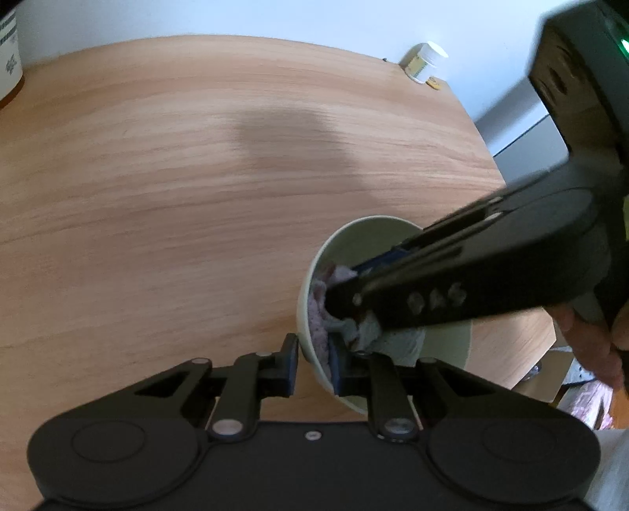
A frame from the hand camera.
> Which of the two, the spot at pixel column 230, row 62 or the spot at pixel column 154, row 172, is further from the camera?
The spot at pixel column 230, row 62.
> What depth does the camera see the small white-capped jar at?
398 millimetres.
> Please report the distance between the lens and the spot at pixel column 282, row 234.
225 millimetres.
